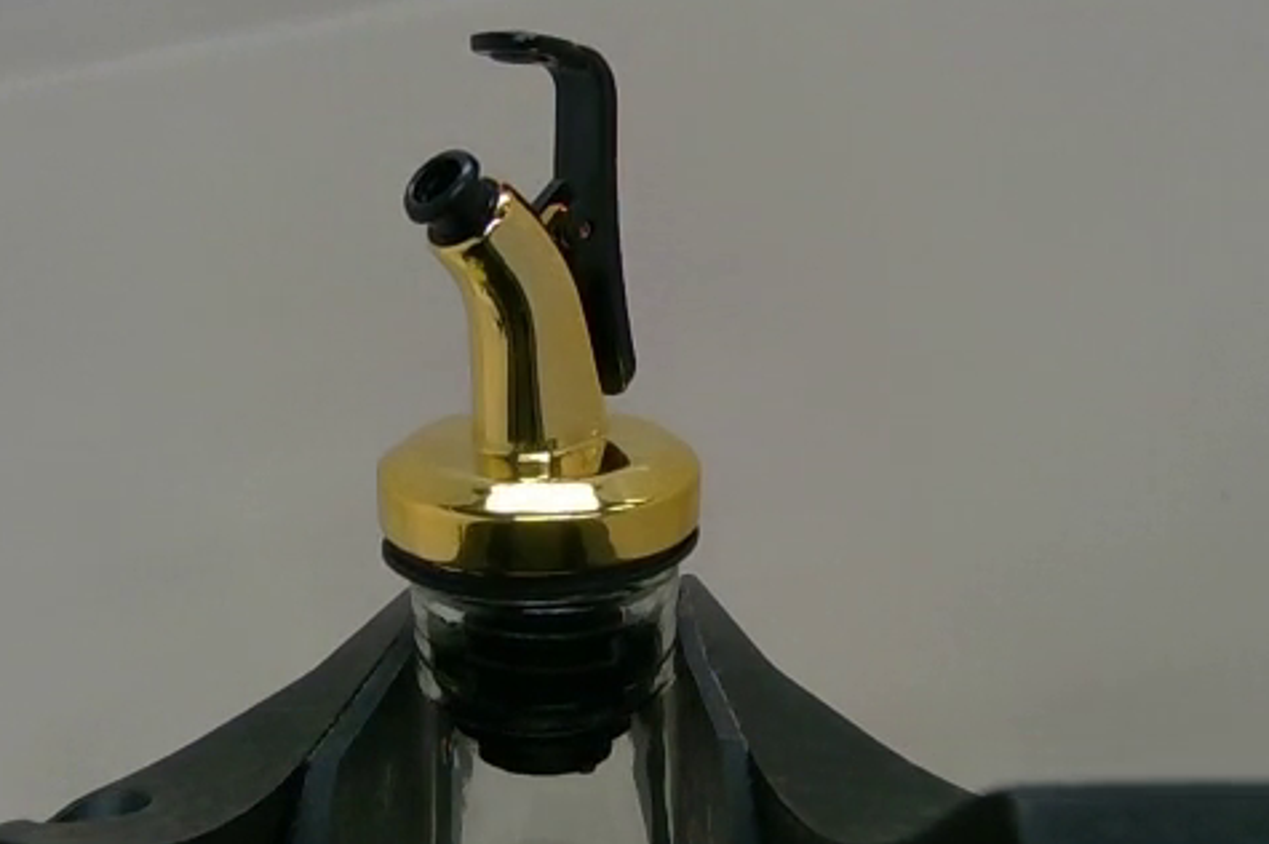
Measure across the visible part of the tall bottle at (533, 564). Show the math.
Actual span: about 3.0 cm
Opposite edges: (391, 564), (677, 564)
Span in the image = 677 - 391 = 286 px
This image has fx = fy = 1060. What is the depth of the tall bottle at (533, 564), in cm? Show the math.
Depth = focal length * actual span / span in the image = 1060 * 3.0 / 286 = 11.1 cm
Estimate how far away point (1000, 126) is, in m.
0.303
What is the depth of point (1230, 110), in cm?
30.5
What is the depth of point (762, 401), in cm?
32.6
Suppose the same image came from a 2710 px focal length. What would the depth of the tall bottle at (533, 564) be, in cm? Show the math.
Depth = focal length * actual span / span in the image = 2710 * 3.0 / 286 = 28.4 cm
